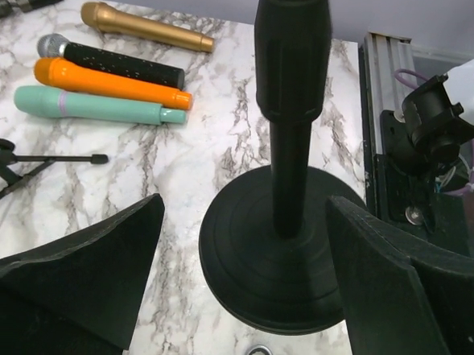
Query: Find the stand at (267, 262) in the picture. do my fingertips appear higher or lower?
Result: The fingertips are higher in the picture.
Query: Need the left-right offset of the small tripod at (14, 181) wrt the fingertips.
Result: With respect to the gripper tips, the lateral displacement of the small tripod at (14, 181) is 30.5 cm to the left.
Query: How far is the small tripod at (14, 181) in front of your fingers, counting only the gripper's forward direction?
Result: Along the gripper's pointing direction, the small tripod at (14, 181) lies ahead of the fingertips by 15.7 cm.
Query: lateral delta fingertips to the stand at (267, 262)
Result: The TCP must translate sideways to align with the stand at (267, 262), by 1.1 cm to the right.
